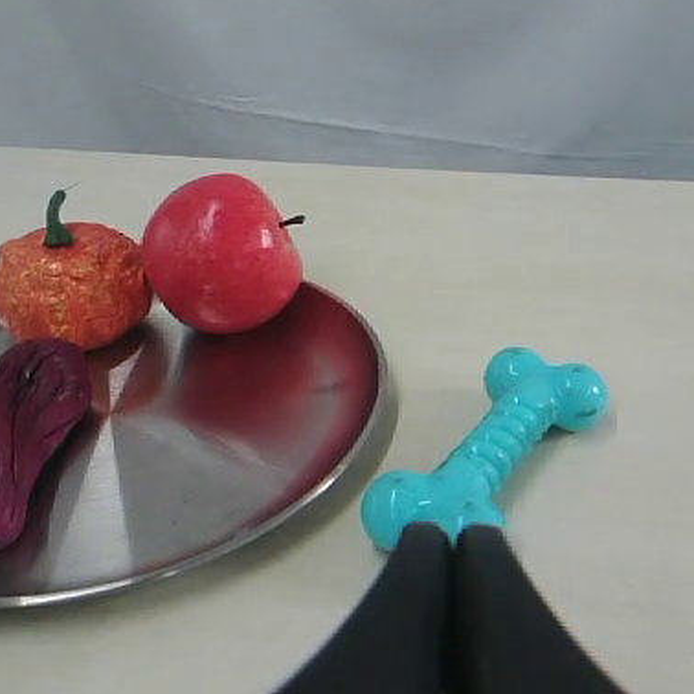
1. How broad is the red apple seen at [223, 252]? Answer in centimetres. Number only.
8.0
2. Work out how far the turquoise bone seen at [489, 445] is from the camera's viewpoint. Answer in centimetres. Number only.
37.6
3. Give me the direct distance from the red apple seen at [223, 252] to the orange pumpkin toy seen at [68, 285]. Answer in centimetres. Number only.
7.9
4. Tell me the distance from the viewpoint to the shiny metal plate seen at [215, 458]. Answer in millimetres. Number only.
407
